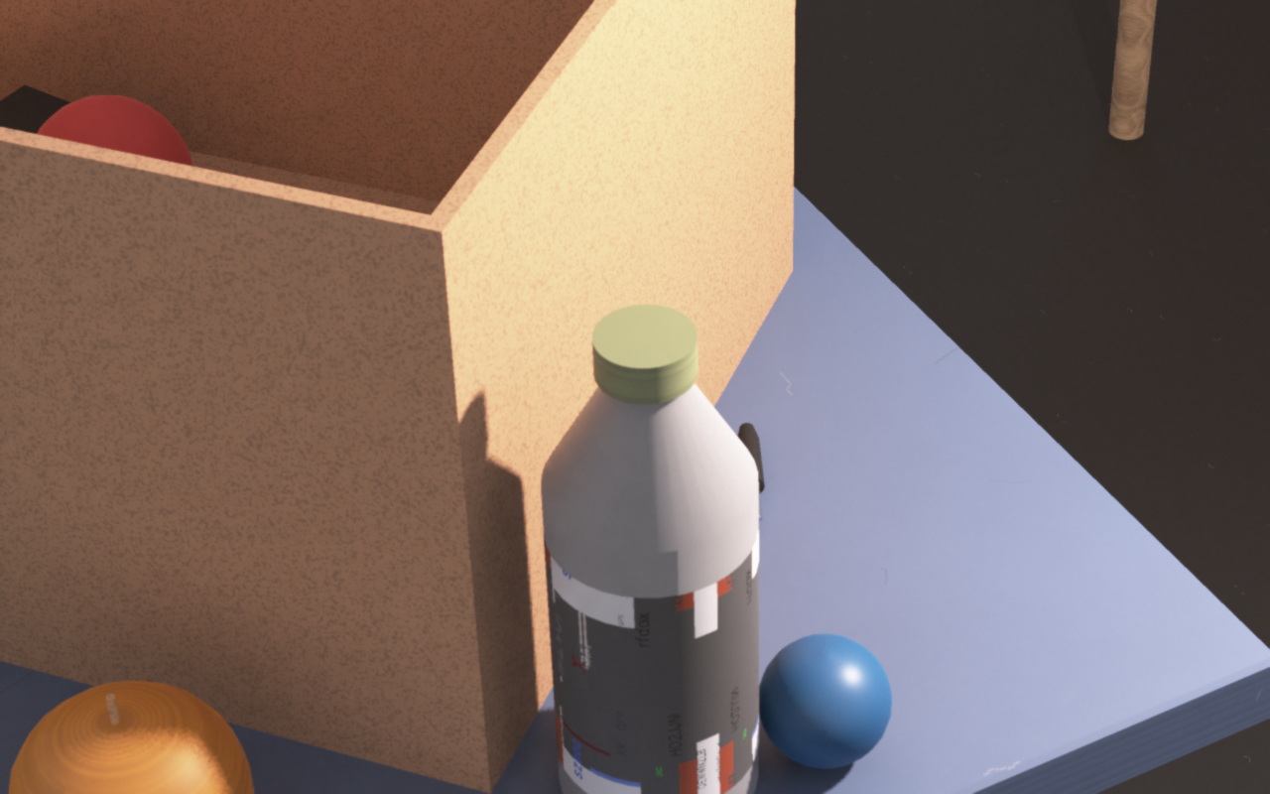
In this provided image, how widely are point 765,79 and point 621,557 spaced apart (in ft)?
0.906

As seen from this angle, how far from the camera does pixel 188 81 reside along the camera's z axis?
45.88 inches

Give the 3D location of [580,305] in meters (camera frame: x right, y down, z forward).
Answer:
(-0.017, -0.029, 0.882)

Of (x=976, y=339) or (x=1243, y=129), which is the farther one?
(x=1243, y=129)

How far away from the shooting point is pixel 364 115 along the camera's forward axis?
1.141 metres

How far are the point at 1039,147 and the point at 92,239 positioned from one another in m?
1.541

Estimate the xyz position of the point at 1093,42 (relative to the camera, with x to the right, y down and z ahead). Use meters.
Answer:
(0.391, -0.302, 2.391)

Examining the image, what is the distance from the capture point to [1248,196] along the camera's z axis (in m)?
2.207

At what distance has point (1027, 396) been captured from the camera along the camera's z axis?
6.624 ft

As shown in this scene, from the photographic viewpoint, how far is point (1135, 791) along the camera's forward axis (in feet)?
5.632

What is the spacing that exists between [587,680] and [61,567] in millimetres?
187

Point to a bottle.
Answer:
[652, 575]

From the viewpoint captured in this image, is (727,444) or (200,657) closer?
(727,444)

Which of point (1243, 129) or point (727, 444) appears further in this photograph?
point (1243, 129)

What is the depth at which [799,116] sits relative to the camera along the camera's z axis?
2313 millimetres

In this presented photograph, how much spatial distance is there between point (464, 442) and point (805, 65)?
160.3cm

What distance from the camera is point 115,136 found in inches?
42.76

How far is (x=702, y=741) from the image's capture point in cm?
85.5
